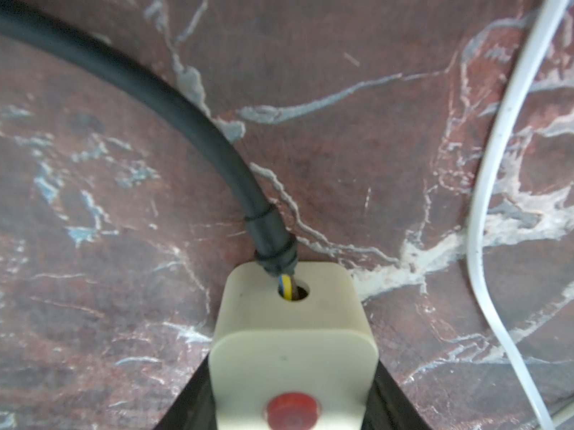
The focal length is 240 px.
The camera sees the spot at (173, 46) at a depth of 2.4 in.
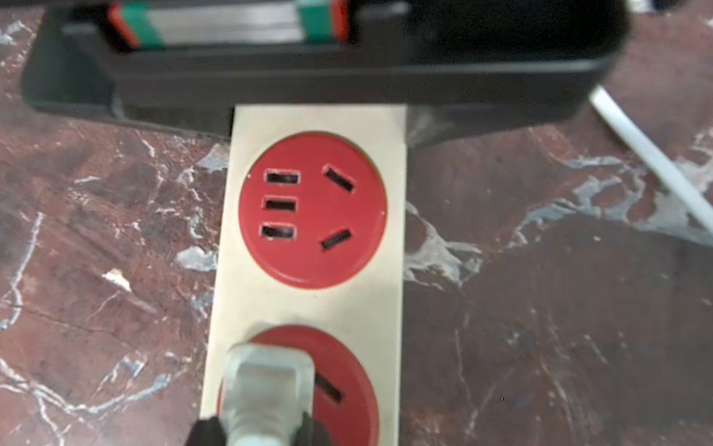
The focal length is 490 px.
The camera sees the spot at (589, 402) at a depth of 6.2 in.
